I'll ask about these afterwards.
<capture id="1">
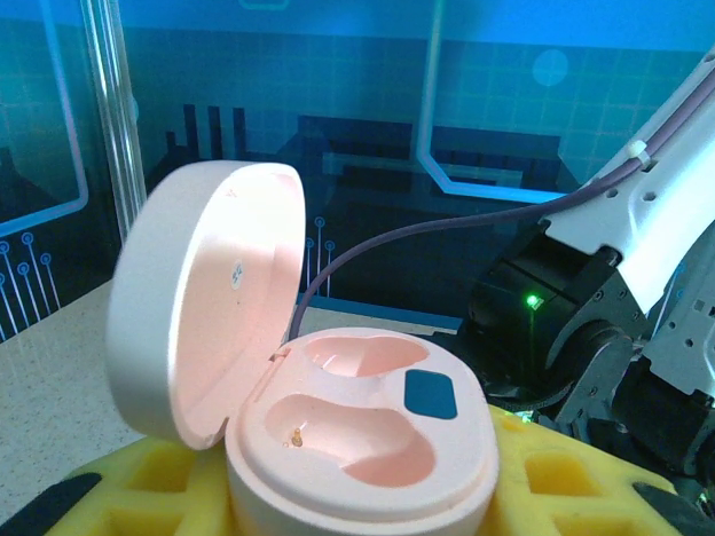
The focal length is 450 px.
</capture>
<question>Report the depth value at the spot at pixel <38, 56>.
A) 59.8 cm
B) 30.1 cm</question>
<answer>A</answer>
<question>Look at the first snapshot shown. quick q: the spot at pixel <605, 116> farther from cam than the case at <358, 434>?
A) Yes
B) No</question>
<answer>A</answer>
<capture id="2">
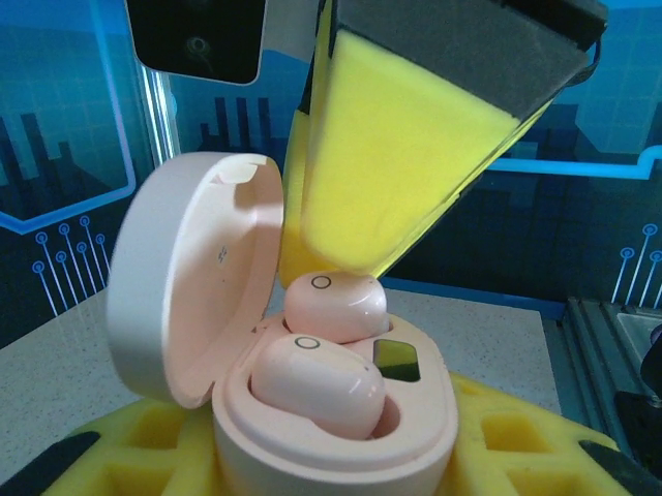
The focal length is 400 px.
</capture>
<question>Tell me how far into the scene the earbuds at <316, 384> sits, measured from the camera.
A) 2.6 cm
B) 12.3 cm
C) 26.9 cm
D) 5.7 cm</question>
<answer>D</answer>
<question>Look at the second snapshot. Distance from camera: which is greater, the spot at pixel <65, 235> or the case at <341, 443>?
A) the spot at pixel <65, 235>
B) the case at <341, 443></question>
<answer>A</answer>
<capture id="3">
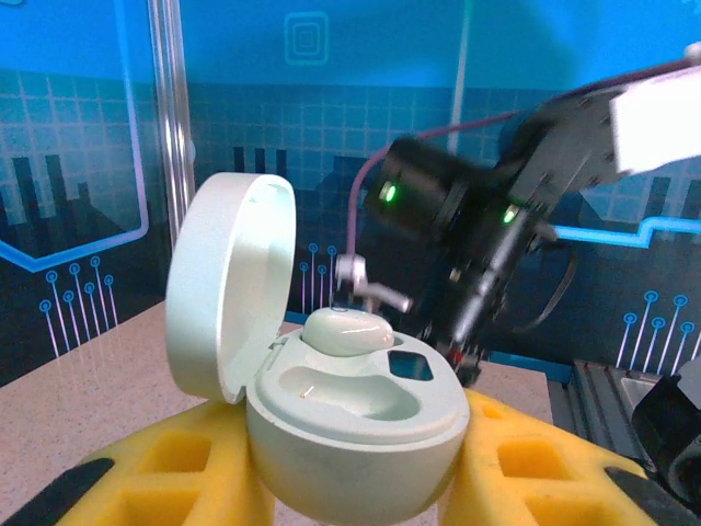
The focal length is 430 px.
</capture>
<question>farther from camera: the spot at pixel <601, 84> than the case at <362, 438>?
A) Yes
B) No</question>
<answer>A</answer>
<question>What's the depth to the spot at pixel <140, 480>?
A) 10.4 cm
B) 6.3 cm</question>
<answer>B</answer>
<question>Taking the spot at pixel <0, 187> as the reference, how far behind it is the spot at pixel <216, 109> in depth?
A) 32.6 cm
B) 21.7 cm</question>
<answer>B</answer>
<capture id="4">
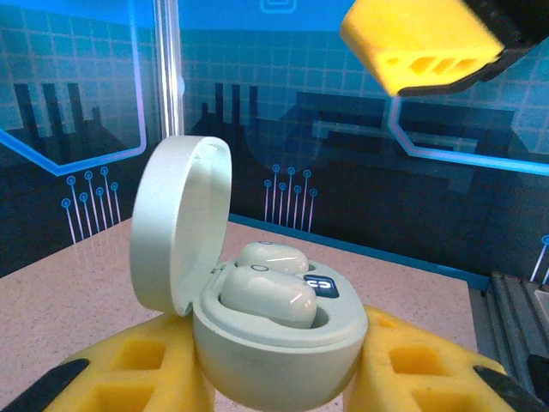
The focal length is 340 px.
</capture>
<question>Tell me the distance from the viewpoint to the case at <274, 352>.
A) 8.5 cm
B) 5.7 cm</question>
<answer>B</answer>
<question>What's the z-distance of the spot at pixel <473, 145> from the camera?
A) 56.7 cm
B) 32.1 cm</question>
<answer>A</answer>
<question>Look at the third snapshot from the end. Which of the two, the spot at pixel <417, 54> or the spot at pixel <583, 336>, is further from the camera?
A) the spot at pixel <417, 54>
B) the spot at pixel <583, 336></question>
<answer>B</answer>
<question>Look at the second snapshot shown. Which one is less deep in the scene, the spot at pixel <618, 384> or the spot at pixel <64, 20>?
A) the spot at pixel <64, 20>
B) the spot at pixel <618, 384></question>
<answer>B</answer>
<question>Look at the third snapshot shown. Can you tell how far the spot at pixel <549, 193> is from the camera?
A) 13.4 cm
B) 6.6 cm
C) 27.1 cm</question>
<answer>C</answer>
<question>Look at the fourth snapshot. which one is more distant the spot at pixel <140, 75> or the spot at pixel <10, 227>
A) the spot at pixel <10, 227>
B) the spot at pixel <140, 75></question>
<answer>B</answer>
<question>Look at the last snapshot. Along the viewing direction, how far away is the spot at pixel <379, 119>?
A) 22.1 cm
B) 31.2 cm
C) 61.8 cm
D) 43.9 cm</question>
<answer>C</answer>
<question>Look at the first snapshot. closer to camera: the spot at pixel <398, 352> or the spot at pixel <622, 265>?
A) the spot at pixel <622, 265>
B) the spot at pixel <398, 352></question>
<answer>B</answer>
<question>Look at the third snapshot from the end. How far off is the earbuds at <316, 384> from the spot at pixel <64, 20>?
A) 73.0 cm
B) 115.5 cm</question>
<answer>A</answer>
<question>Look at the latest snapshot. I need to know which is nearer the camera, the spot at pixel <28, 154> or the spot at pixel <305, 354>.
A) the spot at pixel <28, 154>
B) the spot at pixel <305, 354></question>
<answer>B</answer>
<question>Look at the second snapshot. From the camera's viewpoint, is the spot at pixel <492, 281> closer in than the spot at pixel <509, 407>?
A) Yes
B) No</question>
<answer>B</answer>
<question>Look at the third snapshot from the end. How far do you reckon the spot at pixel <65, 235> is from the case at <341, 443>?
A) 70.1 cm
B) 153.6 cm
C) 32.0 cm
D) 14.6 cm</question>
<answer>A</answer>
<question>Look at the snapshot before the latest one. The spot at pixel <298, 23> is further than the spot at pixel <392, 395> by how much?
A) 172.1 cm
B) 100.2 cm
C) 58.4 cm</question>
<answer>C</answer>
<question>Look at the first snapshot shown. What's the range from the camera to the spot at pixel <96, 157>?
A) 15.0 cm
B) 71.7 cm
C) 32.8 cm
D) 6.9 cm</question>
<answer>B</answer>
